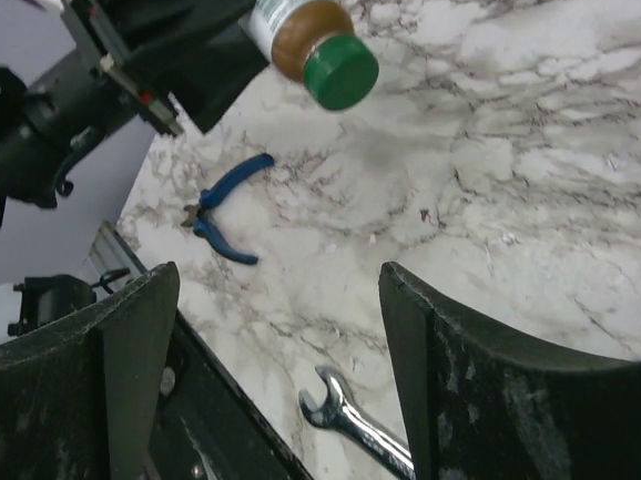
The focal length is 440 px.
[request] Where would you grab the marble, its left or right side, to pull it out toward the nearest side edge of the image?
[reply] right
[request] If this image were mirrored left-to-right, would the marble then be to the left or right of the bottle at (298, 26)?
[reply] left
